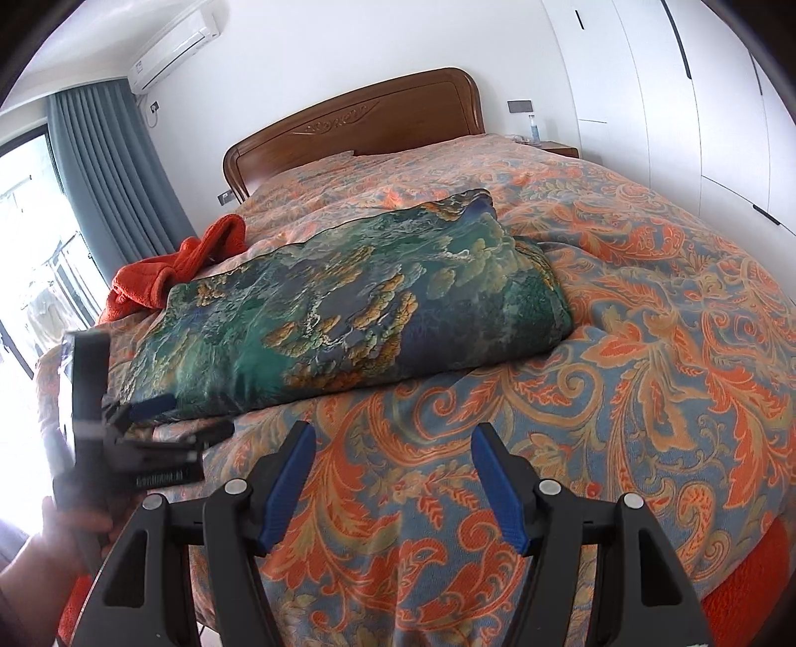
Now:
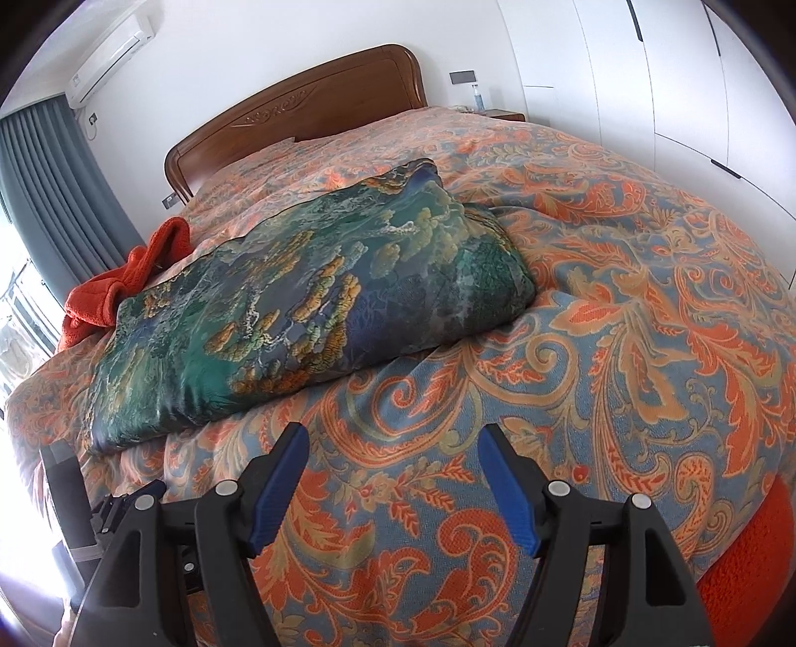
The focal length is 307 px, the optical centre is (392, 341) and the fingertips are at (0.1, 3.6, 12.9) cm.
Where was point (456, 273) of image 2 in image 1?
[503, 302]
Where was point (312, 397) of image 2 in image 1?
[358, 397]
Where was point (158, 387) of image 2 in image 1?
[208, 371]
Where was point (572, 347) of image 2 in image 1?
[599, 377]
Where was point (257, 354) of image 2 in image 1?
[315, 353]
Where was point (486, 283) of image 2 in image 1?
[529, 313]
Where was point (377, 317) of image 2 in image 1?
[430, 333]
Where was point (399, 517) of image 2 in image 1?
[425, 510]
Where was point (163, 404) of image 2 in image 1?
[212, 387]
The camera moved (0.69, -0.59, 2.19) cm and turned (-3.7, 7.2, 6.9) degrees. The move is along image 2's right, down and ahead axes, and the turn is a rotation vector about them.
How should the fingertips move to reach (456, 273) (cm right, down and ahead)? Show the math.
Match in image 1: (503, 302)
Lens distortion: small
Without the rotation = (503, 302) rotated by (3.7, -7.2, -6.9) degrees = (456, 273)
Parallax in x = 456 − 456 = 0 px, too small to triangulate
Depth ≈ 18.8 cm
Right of the camera ≈ 4.0 cm
Down from the camera ≈ -4.3 cm
From the fingertips = (right, down, depth) − fingertips = (4.0, -4.3, 18.8) − (0.1, 3.6, 12.9) = (3.9, -7.9, 5.9) cm
Would the fingertips close on that exact spot? no
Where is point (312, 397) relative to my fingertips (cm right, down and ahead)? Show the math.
Match in image 1: (358, 397)
Lens distortion: too large to triangulate
Depth ≈ 20.3 cm
Right of the camera ≈ -5.5 cm
Down from the camera ≈ 3.9 cm
From the fingertips = (right, down, depth) − fingertips = (-5.5, 3.9, 20.3) − (0.1, 3.6, 12.9) = (-5.6, 0.3, 7.4) cm
Would the fingertips close on that exact spot? no
